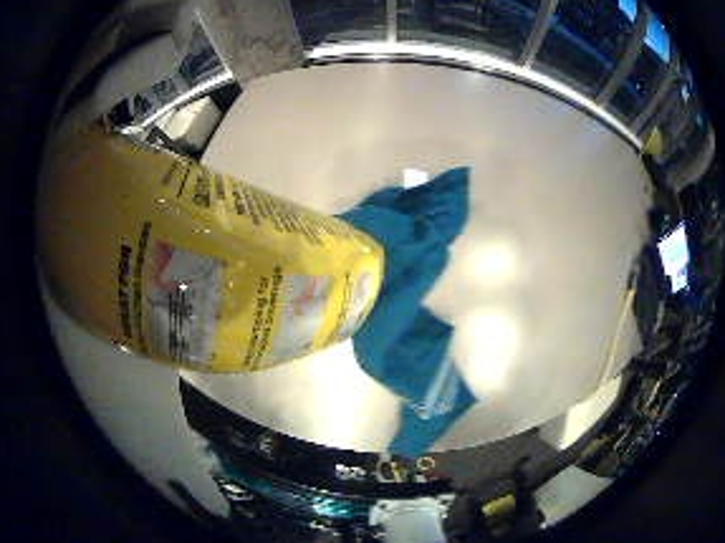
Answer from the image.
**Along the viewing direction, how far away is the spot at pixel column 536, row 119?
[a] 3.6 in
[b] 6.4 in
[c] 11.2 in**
[c] 11.2 in

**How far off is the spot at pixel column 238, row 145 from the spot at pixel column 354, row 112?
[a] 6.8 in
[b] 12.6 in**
[b] 12.6 in

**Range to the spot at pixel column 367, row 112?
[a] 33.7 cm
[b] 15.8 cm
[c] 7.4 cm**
[a] 33.7 cm

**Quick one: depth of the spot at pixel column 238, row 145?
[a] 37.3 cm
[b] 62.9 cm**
[a] 37.3 cm

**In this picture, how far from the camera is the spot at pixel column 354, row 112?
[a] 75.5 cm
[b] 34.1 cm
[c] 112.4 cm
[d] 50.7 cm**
[b] 34.1 cm

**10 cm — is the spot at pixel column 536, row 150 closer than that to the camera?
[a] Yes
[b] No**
[b] No

